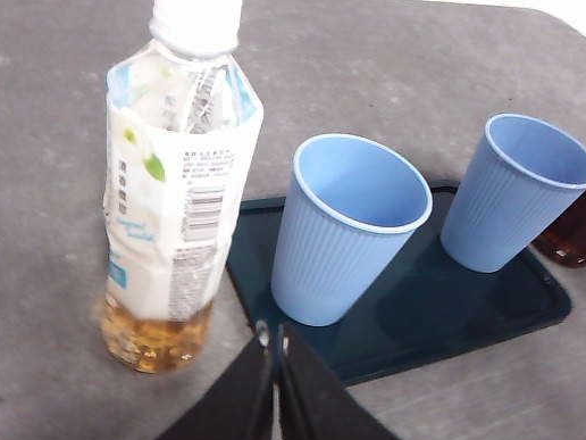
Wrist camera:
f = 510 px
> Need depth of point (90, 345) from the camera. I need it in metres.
approx. 0.302 m
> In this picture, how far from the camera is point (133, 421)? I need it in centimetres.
approx. 27.8 cm
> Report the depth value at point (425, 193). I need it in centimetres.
approx. 30.4 cm
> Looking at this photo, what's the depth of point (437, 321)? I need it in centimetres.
approx. 38.1 cm
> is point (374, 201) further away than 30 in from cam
no
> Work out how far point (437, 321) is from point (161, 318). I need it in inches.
approx. 8.3 in
